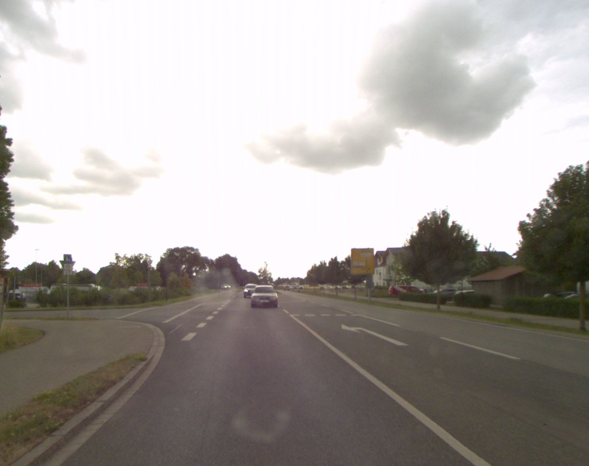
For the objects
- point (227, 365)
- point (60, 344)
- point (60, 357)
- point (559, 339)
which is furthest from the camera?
point (559, 339)

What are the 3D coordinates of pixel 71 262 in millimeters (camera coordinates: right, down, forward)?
(-11137, 1402, 17264)

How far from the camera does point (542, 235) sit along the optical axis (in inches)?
636

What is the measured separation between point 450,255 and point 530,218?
9377 mm

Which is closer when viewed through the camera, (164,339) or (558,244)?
(164,339)

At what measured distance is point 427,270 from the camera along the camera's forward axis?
28255mm

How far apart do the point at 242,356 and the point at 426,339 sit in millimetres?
5246

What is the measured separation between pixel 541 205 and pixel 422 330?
8.70m

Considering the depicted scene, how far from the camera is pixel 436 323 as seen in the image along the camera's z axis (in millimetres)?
14806

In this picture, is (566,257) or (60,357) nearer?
(60,357)

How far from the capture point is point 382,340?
10238 millimetres

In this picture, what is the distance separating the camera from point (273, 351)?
8657 mm

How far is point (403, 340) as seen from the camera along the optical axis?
10.3m

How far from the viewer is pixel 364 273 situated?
50.8m

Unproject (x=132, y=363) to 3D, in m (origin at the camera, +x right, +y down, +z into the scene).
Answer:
(-3.40, 2.71, 7.14)

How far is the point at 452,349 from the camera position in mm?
8892

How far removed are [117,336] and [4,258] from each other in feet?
40.3

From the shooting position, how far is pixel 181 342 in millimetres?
10131

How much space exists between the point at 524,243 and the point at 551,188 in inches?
104

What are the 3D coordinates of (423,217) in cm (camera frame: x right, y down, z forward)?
(911, -90, 2895)

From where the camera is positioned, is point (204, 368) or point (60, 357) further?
point (60, 357)

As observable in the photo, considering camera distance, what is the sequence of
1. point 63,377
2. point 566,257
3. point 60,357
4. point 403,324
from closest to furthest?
1. point 63,377
2. point 60,357
3. point 403,324
4. point 566,257

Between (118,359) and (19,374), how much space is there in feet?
6.64
